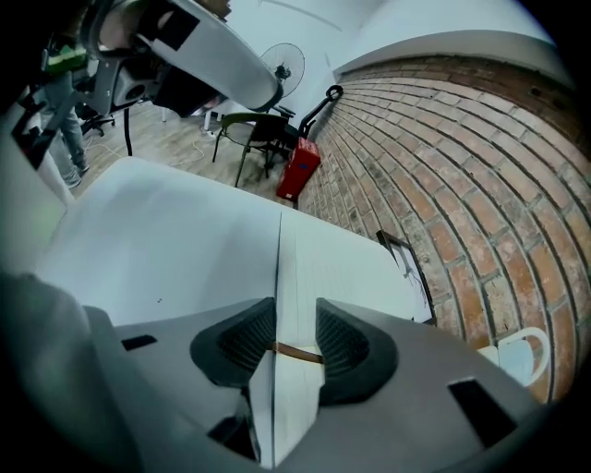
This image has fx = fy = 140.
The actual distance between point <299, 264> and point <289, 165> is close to 1.198 m.
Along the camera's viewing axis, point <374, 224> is 0.451 m out.
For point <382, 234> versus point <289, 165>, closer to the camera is point <382, 234>.
